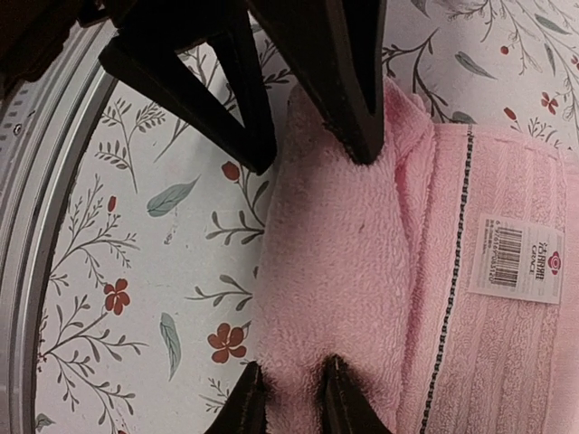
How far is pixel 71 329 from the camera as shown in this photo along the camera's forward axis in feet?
0.441

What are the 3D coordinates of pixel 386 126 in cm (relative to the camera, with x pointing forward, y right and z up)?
(11.0, 3.6, 3.4)

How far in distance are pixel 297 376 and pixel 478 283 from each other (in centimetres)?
7.5

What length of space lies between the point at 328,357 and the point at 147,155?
0.132 m

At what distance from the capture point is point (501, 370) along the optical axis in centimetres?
9.2

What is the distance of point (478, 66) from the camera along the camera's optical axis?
0.137m

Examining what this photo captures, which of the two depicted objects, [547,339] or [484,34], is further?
[484,34]

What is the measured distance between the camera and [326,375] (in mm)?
85

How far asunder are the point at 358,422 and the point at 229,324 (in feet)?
0.261

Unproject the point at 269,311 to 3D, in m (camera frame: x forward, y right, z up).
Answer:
(0.090, -0.007, -0.029)

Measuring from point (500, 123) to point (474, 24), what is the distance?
7.4 cm

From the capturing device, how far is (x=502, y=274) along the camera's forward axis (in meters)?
0.100

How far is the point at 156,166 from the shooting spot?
148 mm

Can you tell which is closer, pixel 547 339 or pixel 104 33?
pixel 547 339

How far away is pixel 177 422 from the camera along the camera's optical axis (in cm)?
11.7

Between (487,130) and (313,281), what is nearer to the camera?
(313,281)

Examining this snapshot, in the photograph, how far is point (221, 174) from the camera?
14.1cm

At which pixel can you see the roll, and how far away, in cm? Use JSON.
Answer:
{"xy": [335, 262], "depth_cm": 9.0}
